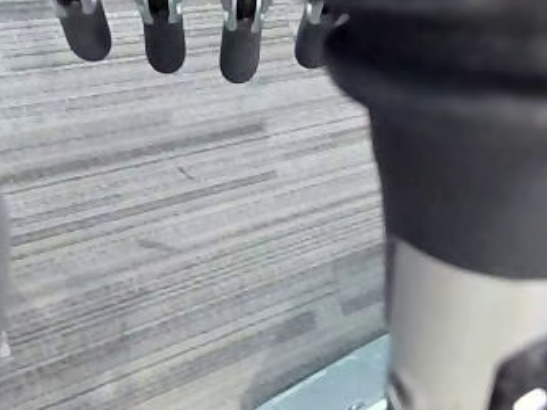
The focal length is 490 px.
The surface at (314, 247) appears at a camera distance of 75 cm.
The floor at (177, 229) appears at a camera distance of 64 cm.
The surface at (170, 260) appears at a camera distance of 64 cm.
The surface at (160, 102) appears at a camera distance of 62 cm.
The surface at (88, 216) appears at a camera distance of 58 cm.
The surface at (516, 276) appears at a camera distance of 7 cm.
